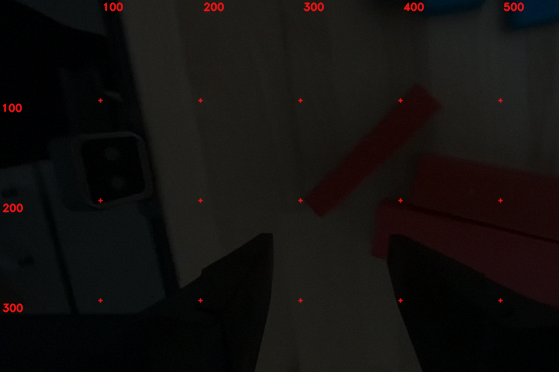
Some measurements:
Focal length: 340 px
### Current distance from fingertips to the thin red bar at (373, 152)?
Around 58 mm

